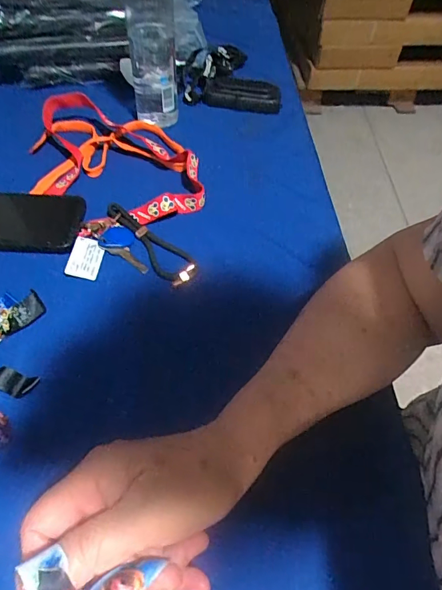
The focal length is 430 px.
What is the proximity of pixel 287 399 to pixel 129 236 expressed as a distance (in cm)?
26.0

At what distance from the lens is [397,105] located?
7.072ft

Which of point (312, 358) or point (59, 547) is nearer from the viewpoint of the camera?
point (59, 547)

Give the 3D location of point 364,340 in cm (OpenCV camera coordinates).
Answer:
(10.4, 3.3, 31.2)

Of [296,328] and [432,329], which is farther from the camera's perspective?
[432,329]

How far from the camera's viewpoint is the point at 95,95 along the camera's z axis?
2.104 feet

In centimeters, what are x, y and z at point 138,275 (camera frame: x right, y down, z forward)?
(-8.3, -2.0, 42.9)

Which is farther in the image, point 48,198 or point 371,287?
point 48,198

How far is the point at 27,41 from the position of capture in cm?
60.0

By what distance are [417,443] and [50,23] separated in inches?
27.14

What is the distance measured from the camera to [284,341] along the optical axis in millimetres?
318

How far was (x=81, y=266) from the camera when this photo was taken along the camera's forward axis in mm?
427

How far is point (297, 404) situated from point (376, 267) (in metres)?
0.138

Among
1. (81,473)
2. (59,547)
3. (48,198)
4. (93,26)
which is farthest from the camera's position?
(93,26)

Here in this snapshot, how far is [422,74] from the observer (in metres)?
2.047

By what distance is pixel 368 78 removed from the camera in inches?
77.94

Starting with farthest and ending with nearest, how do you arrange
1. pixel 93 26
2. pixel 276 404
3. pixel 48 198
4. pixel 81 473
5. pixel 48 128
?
pixel 93 26
pixel 48 128
pixel 48 198
pixel 276 404
pixel 81 473

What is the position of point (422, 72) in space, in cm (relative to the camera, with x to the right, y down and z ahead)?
(96.2, -106.0, 204.2)

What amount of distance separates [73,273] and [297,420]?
26.2 cm

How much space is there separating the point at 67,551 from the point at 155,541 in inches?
1.61

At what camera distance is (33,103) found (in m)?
0.645

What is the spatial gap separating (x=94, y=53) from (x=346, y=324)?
0.552m

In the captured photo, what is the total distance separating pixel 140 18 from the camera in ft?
1.685
